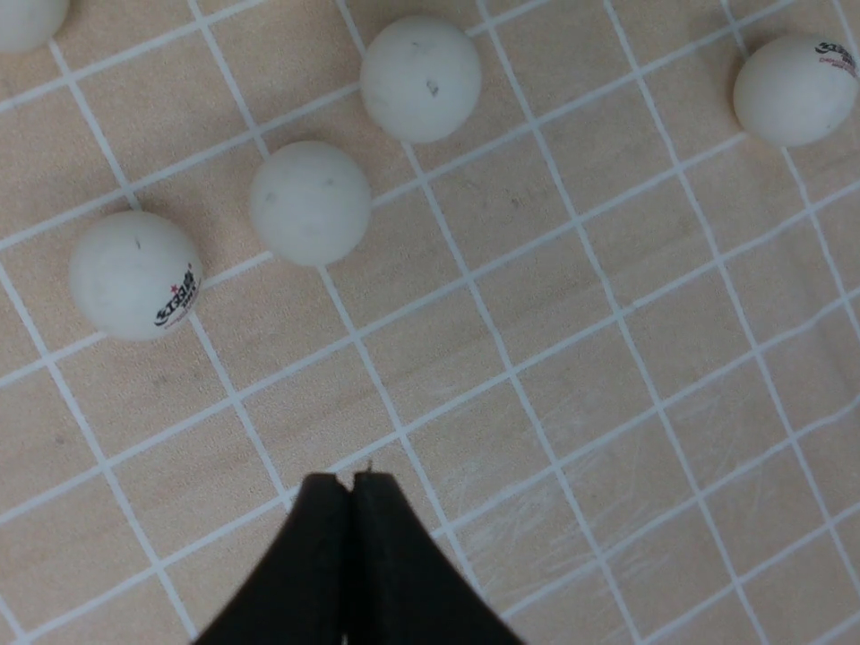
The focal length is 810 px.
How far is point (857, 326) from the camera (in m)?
0.332
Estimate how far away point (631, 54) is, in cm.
30.9
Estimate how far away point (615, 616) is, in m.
0.311
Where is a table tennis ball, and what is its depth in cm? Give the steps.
Pixel: (795, 90)
Edges: (796, 35), (796, 145)
Size in pixels = 145 - 35 = 110 px
Real size: about 3.8 cm
Distance from the camera = focal length * real size / size in pixels = 810 * 3.8 / 110 = 28.0 cm
